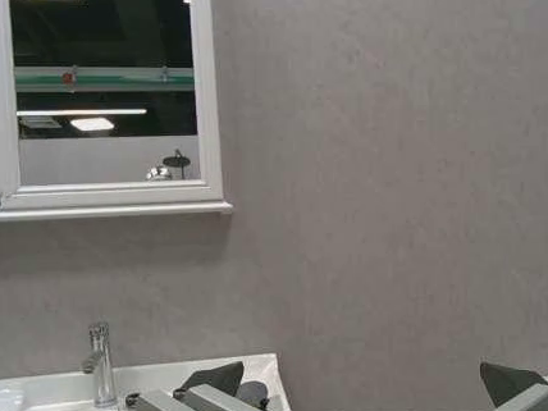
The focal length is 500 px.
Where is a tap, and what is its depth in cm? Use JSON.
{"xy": [97, 362], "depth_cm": 113.5}
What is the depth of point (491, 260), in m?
1.424
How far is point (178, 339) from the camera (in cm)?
126.1
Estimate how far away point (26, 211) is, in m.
1.085
